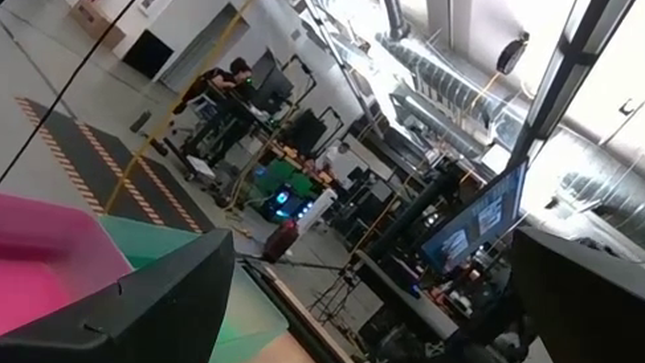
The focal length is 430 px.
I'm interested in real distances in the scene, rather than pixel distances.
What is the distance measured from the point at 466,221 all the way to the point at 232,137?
12.226 ft

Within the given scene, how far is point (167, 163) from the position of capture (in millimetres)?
4376

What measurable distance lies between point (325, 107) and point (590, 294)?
523.7 centimetres

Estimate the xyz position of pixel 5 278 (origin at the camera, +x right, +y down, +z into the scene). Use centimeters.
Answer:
(-28.3, 8.7, 38.6)

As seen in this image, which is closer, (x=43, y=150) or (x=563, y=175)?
(x=43, y=150)

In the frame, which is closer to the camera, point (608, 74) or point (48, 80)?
point (608, 74)

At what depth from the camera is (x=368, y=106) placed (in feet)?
17.187

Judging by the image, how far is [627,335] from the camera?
67 mm

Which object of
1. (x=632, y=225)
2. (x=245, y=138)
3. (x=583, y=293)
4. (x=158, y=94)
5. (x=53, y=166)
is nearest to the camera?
(x=583, y=293)

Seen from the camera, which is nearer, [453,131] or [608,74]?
[608,74]

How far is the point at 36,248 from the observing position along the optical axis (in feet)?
1.385

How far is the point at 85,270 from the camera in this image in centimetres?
43.7

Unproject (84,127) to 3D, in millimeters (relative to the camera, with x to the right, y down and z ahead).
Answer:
(-1986, -447, 3583)

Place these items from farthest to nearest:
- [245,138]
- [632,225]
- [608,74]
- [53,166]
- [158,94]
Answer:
[158,94] > [245,138] > [632,225] > [608,74] > [53,166]

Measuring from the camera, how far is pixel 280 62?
205.37 inches

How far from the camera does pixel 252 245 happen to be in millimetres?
4212

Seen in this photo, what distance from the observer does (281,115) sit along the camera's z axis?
492.8cm

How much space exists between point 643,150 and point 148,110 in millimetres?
4938

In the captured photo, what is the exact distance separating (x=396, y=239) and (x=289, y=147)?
12.082 ft

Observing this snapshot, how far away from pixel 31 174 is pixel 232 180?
245.1 cm

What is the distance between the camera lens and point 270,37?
526.2 centimetres

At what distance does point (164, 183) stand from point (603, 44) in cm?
340.5

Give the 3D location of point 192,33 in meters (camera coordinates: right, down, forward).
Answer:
(-1.669, -1.900, 5.518)
